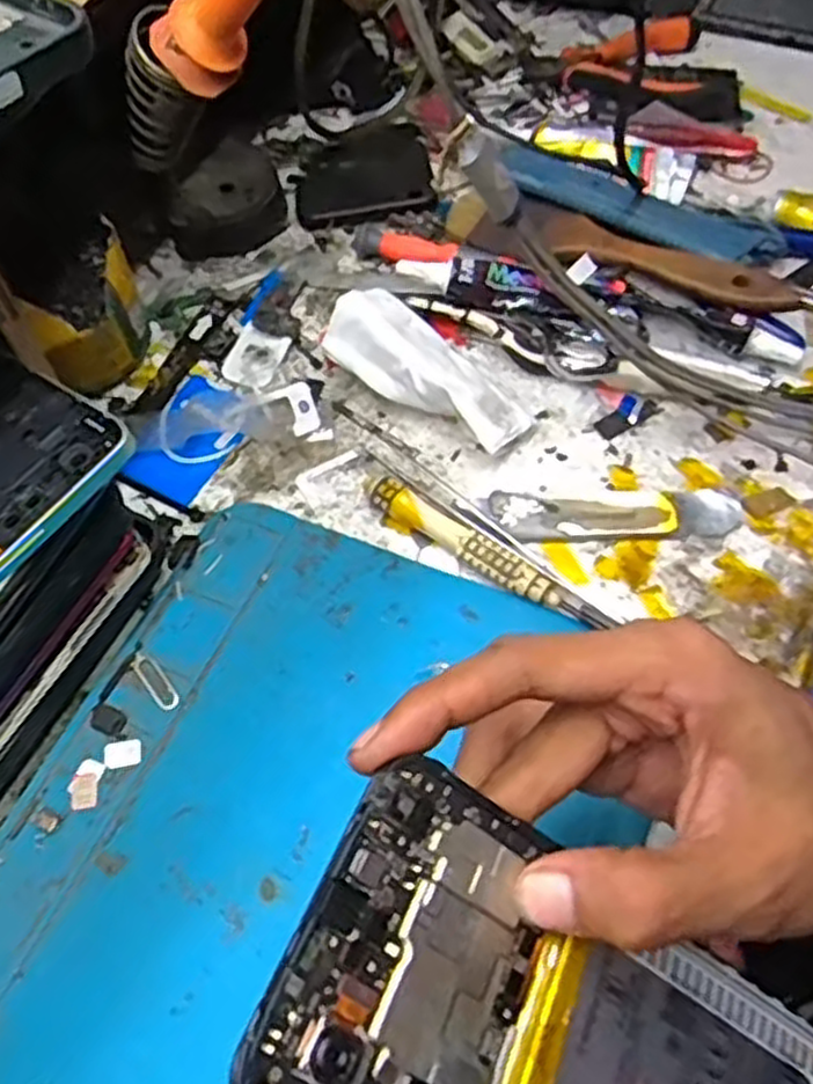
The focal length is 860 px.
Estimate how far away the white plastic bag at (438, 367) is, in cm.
37.0
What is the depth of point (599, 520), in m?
0.341
